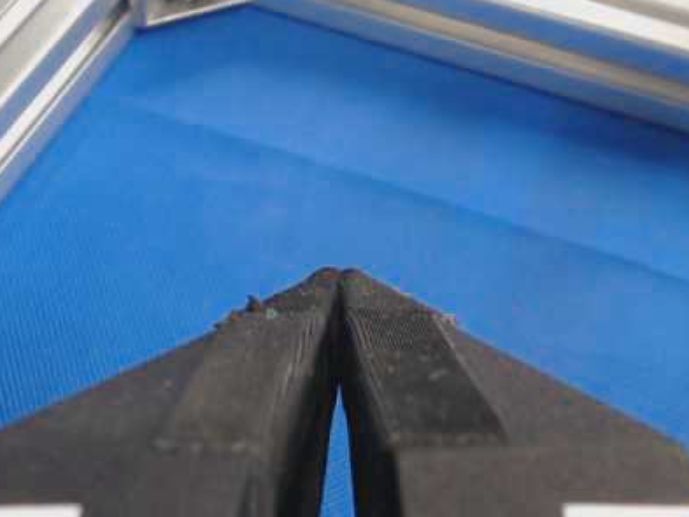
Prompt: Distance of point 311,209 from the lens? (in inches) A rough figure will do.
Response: 11in.

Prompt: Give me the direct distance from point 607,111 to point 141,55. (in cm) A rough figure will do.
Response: 14cm.

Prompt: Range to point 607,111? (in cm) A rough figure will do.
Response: 33cm.

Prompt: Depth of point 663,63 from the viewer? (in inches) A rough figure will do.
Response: 12in.

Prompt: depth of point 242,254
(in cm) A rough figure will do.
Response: 28cm.

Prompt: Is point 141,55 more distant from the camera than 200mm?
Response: Yes.

